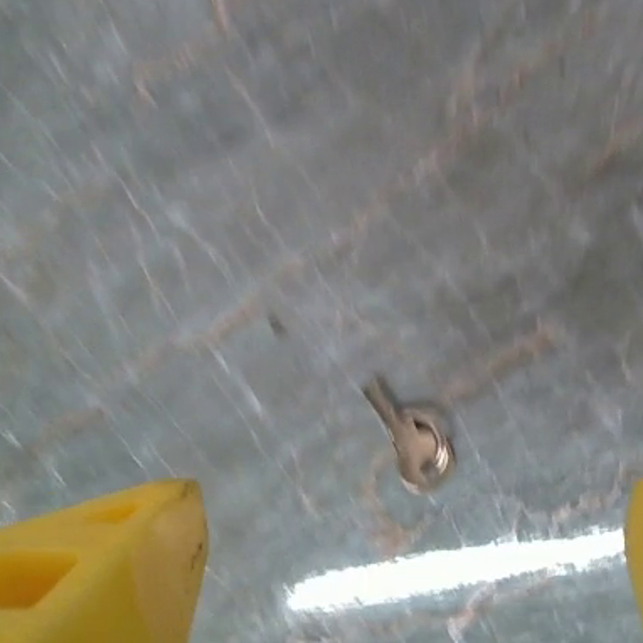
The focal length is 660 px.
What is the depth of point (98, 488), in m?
0.197
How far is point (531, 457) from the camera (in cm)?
15.6
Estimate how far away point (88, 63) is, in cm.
18.4
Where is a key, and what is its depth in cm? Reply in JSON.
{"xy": [414, 440], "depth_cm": 16.5}
